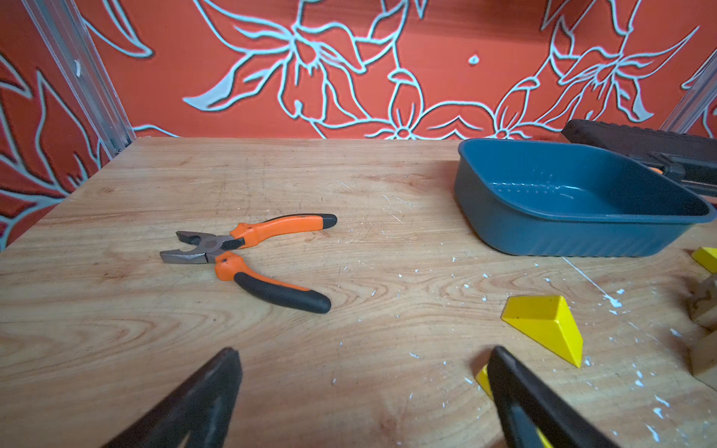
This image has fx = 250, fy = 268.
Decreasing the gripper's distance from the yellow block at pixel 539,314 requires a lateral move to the right.
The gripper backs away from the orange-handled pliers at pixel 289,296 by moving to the right.
